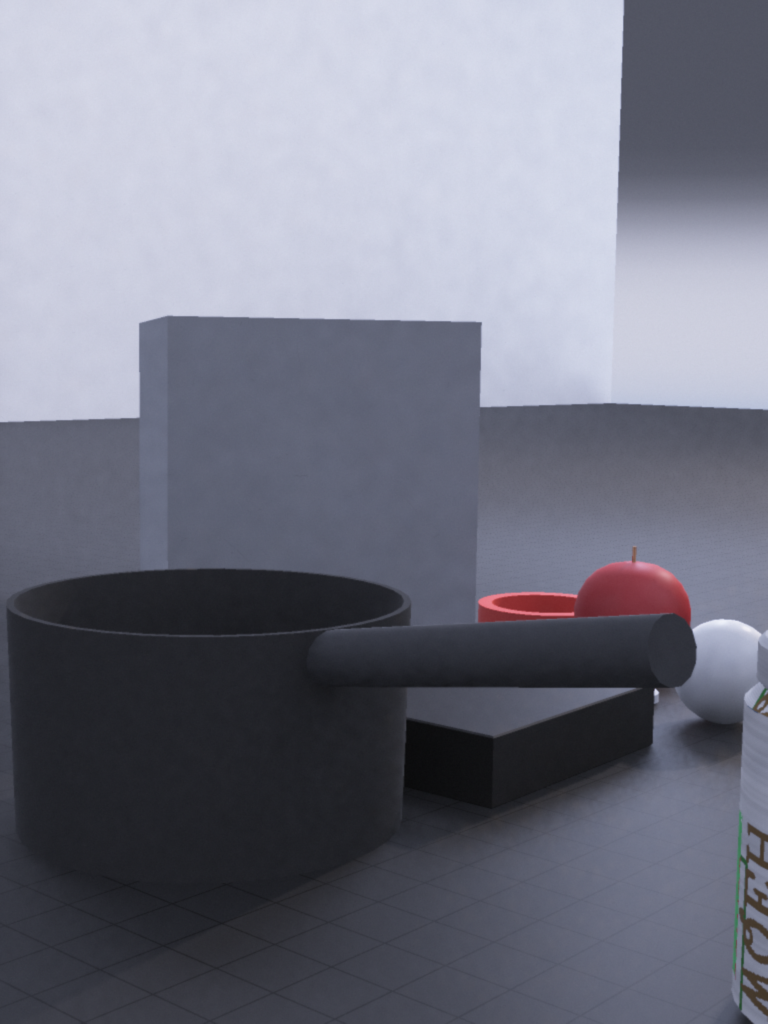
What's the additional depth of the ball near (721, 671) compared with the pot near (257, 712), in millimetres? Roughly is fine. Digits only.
229
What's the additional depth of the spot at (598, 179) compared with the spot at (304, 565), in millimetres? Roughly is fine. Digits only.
4872
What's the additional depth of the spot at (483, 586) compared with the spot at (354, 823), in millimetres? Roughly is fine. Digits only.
680
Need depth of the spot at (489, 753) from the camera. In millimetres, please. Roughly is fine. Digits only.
642
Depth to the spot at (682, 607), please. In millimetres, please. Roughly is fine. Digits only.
912
